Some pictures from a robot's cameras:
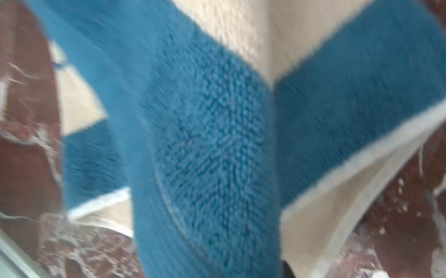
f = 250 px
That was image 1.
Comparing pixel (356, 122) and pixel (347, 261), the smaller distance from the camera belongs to pixel (356, 122).
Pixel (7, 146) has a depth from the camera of 0.24 metres.
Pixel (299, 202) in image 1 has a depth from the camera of 0.12 metres.
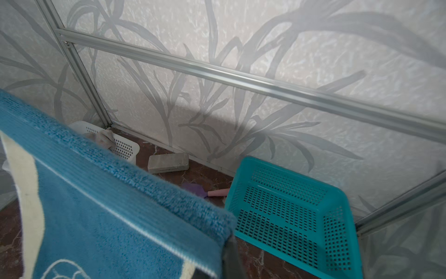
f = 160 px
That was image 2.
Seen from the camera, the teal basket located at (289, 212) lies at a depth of 0.57 metres.
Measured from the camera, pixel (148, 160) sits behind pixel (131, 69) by 0.11 metres.
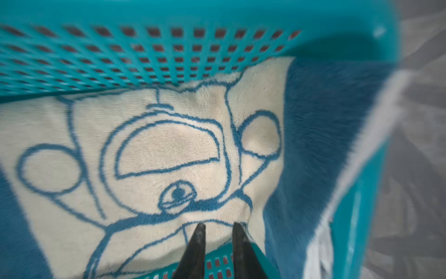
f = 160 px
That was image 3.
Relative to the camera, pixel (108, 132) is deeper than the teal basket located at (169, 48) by 0.04 metres.
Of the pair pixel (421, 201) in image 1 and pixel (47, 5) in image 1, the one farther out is pixel (47, 5) in image 1.
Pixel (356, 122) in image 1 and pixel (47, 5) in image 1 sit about 0.17 metres from each other.
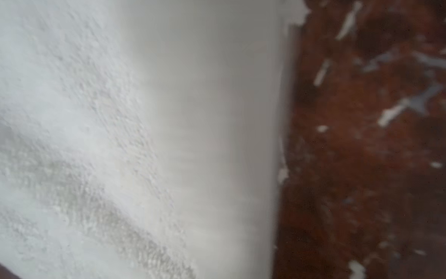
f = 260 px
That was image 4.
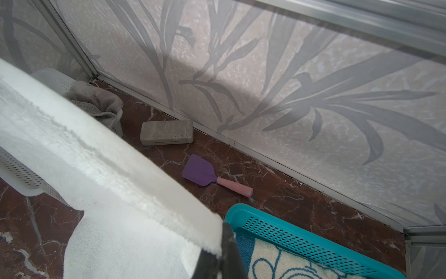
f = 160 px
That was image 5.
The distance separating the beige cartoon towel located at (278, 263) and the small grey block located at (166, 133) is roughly 0.43 metres.
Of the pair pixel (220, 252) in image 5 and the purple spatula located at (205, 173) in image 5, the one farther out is the purple spatula located at (205, 173) in image 5.
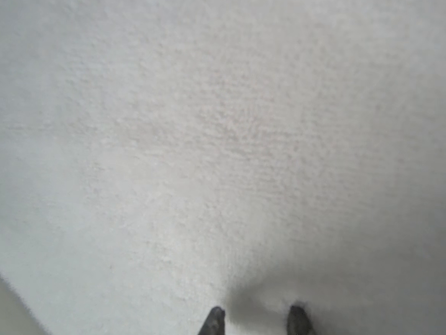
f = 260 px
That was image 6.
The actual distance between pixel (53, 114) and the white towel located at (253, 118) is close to 0.09 metres.
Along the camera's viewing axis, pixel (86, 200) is 0.12 metres out.
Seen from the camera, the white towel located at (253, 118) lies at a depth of 0.08 metres.
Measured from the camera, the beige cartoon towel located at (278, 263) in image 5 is 0.36 metres away.
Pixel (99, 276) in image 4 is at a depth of 0.11 metres.
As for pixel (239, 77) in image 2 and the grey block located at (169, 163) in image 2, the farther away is the grey block located at (169, 163) in image 2.
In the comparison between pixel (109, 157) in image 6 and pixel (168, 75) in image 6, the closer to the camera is pixel (168, 75) in image 6.
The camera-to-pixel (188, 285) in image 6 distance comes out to 0.11 metres.
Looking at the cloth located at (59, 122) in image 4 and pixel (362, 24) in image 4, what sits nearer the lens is pixel (362, 24) in image 4.
